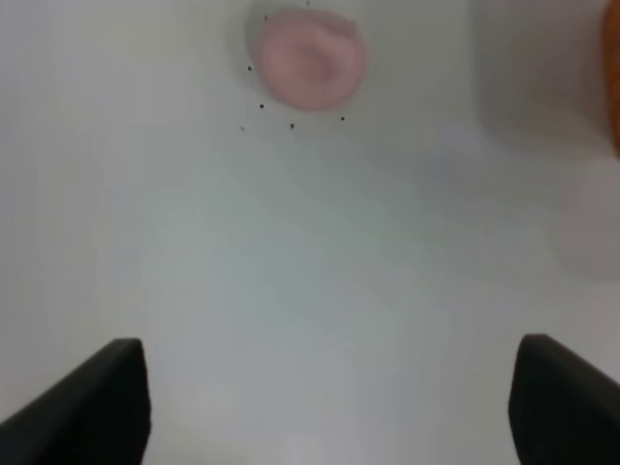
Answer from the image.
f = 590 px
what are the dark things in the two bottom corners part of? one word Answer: gripper
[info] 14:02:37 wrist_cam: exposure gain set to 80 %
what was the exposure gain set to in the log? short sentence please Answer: the exposure gain was set to 80 %.
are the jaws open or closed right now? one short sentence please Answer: they're open, with a wide gap between them.
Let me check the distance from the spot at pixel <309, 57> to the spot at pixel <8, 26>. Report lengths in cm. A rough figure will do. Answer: 20 cm
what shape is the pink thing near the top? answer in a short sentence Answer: it's roughly round.
